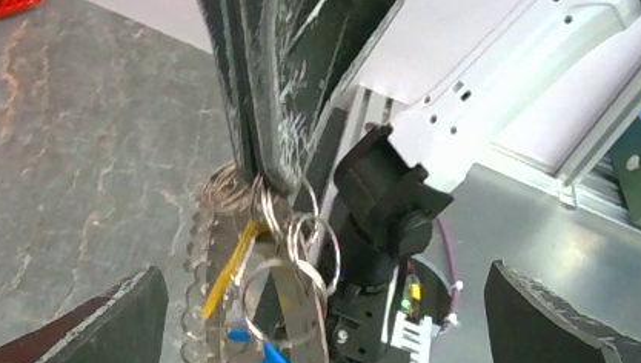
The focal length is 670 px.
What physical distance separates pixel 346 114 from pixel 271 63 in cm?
65.7

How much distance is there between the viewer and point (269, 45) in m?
0.17

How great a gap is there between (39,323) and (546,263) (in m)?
0.52

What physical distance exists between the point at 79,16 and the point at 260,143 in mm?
663

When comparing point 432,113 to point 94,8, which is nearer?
point 432,113

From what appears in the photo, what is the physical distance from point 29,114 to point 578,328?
611 mm

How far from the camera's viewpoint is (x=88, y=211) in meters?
0.56

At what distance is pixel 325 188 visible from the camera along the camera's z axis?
27.38 inches

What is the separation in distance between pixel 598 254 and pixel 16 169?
2.083 feet

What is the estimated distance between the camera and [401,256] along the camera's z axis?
20.60 inches

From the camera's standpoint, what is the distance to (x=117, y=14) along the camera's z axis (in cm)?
78.3

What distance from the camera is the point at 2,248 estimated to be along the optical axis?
51.2 cm

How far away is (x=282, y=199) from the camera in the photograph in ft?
0.58

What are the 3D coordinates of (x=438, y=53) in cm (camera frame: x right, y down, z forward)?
(14.3, -15.4, 80.1)

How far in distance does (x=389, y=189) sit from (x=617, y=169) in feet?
1.75

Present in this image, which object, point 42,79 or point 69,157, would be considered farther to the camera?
point 42,79

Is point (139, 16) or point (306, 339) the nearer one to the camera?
point (306, 339)

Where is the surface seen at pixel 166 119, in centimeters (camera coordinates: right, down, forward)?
(-15.7, -6.3, 68.4)

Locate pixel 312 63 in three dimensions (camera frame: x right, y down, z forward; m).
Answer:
(-0.002, -0.032, 0.183)

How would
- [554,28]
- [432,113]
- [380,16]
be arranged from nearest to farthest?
[380,16] < [554,28] < [432,113]

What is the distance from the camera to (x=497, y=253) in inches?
28.21

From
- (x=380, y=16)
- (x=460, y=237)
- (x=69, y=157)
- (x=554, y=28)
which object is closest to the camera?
(x=380, y=16)

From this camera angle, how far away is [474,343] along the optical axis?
2.003ft
